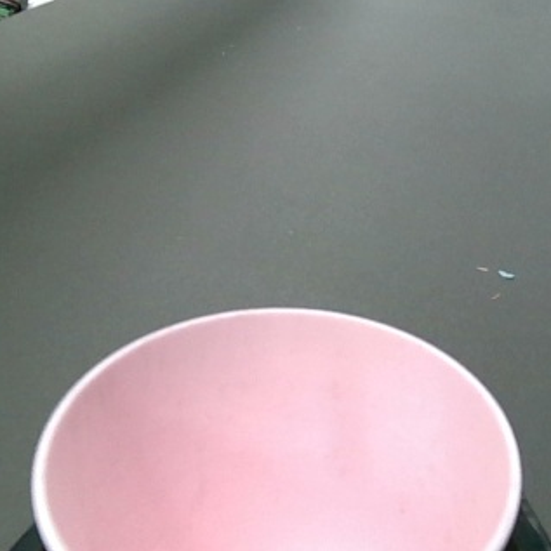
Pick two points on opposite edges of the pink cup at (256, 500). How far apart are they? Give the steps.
Actual size ≈ 8.1 cm
Endpoints: (33, 500), (518, 500)
Apparent size = 518 - 33 = 485 px
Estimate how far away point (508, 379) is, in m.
0.243
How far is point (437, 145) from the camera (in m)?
0.414
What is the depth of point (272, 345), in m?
0.150
